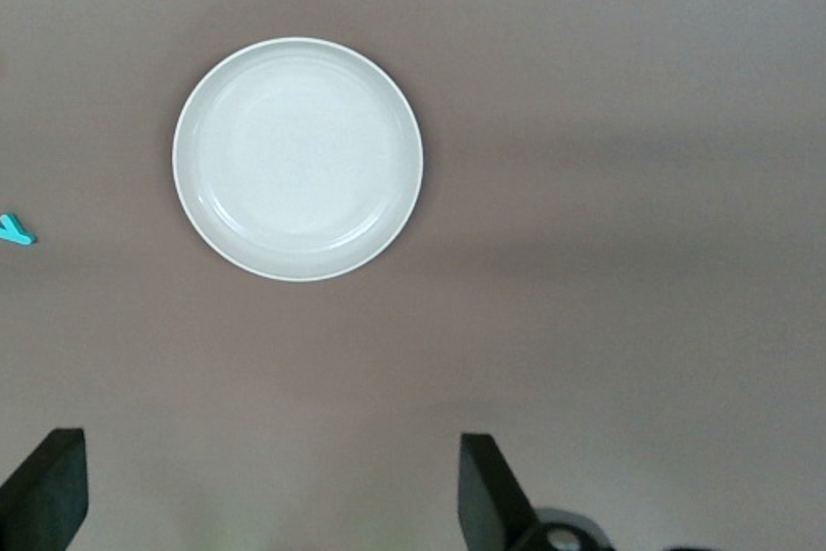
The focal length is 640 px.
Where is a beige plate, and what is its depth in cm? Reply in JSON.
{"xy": [299, 156], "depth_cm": 52.2}
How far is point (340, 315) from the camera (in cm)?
57.3
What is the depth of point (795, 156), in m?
0.518
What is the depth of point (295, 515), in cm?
65.1
